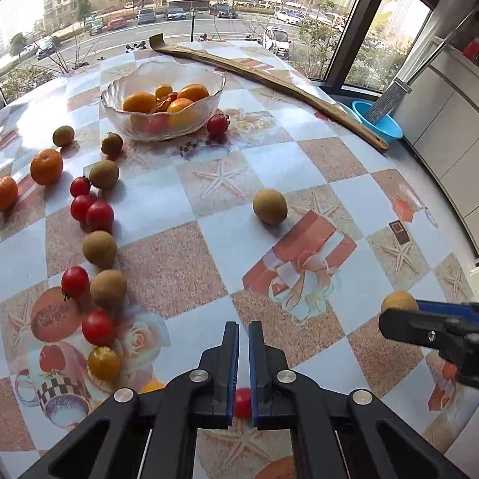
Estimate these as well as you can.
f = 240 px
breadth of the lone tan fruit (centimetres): 2.5
